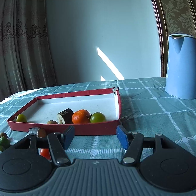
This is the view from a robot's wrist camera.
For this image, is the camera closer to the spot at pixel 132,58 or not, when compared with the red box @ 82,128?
Nope.
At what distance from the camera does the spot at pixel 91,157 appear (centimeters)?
Roughly 17.3 centimeters.
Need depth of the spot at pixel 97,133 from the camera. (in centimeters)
Roughly 21.8 centimeters.
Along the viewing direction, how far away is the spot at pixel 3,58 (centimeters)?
Roughly 70.9 centimeters.
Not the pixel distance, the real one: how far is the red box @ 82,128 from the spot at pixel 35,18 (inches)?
Roughly 55.5 inches.
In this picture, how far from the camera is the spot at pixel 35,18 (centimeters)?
Roughly 92.2 centimeters.
